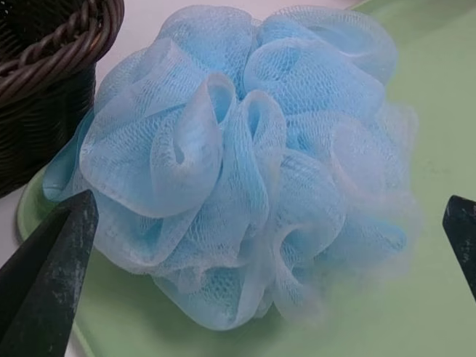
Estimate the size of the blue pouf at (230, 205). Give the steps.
Physical span ≈ 12.0 cm
Endpoints: (230, 7), (230, 329)
Span in pixels = 329 − 7 = 322 px
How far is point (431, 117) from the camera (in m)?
0.282
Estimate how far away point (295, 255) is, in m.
0.162
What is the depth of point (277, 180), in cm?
14.6
